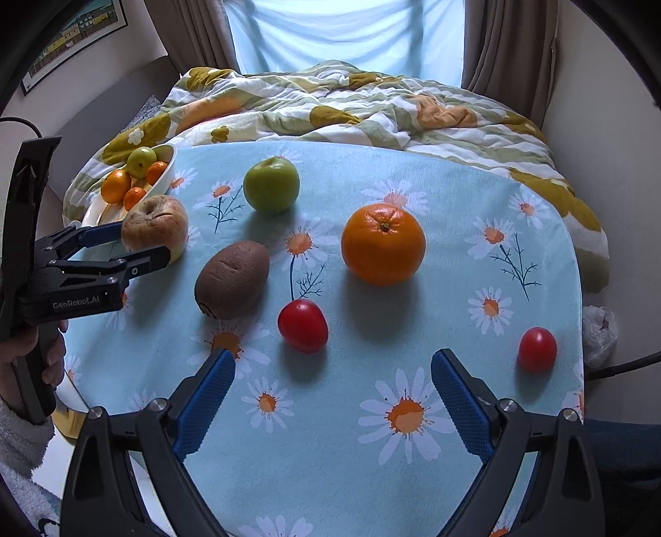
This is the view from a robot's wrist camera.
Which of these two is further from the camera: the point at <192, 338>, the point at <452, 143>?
The point at <452, 143>
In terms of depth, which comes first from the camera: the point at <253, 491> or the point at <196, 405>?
The point at <196, 405>
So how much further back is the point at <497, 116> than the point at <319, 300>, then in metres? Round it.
About 0.42 m
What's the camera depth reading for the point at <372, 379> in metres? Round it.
About 0.15 m
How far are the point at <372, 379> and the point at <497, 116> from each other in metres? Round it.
About 0.97 m
